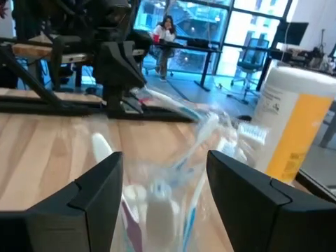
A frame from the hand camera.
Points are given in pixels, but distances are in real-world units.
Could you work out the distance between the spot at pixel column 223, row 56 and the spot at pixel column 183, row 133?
4.551 metres
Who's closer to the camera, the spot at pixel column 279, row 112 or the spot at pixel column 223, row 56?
The spot at pixel column 279, row 112
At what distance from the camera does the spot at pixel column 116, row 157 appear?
0.096 metres
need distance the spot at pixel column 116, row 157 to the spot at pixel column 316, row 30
4.710 metres
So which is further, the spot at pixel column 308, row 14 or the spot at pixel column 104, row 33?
The spot at pixel column 308, row 14
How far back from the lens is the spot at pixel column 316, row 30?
3.838 metres
